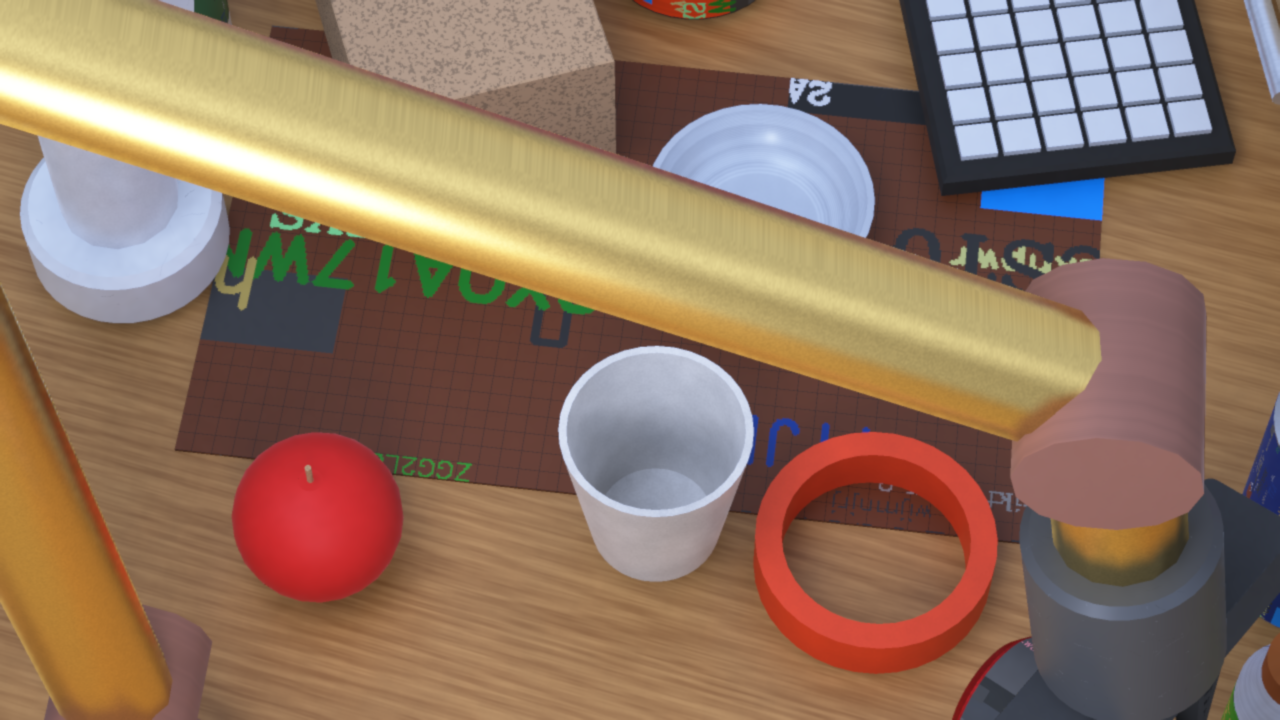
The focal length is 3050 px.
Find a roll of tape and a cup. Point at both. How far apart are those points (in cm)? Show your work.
Roll of tape: pixel (893, 469), depth: about 125.1 cm
Cup: pixel (655, 457), depth: about 125.7 cm
Offset in the image plane: about 9.8 cm
Depth offset = 125.7 - 125.1 = 0.6 cm
Distance = sqrt(offset in the image plane^2 + depth offset^2) = sqrt(9.8^2 + 0.6^2) = 9.8 cm
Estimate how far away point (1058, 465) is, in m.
0.847
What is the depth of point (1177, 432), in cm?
83.8
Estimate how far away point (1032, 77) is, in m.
1.347
